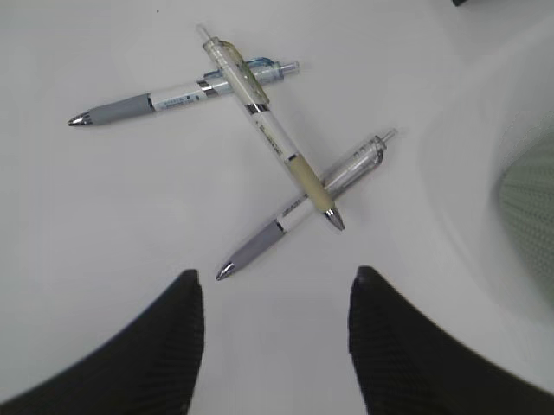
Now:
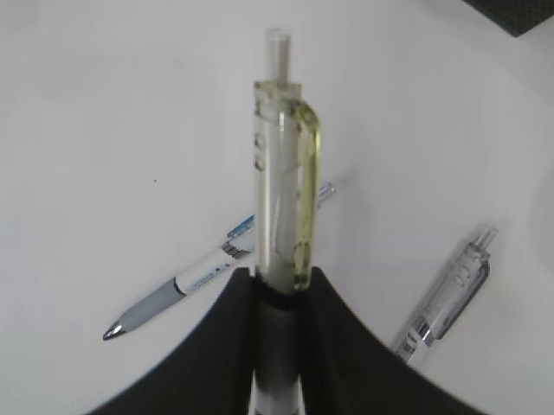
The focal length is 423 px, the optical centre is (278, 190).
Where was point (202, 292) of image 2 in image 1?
[166, 115]
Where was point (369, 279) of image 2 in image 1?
[298, 145]
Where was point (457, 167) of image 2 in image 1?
[386, 82]
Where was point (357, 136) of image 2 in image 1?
[327, 34]
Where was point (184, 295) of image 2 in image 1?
[154, 110]
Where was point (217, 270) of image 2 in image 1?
[187, 97]
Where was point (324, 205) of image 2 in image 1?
[287, 78]
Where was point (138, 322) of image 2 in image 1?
[105, 120]
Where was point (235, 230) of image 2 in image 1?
[211, 73]
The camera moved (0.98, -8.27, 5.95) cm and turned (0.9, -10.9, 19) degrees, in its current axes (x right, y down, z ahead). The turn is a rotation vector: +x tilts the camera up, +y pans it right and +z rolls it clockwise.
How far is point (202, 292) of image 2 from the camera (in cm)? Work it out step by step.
In image 1: (166, 115)
Lens distortion: small
With the camera's turn undone = (166, 115) rotated by (-0.9, 10.9, -19) degrees = (231, 150)
Shift in y = 150 - 292 = -142 px
Pixels from centre = 150 - 190 = -40 px
Depth = (focal length * move down - pixels from centre * move ahead) / shift = (423 * (-8.27) - (-40) * 5.95) / (-142) = (-3498.21 - (-238)) / (-142) = -3260.21 / (-142) = 23.0 cm
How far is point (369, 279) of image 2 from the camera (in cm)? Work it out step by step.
In image 1: (298, 145)
Lens distortion: small
With the camera's turn undone = (298, 145) rotated by (-0.9, 10.9, -19) degrees = (364, 133)
Shift in y = 133 - 279 = -146 px
Pixels from centre = 133 - 190 = -57 px
Depth = (focal length * move down - pixels from centre * move ahead) / shift = (423 * (-8.27) - (-57) * 5.95) / (-146) = (-3498.21 - (-339.15)) / (-146) = -3159.06 / (-146) = 21.6 cm
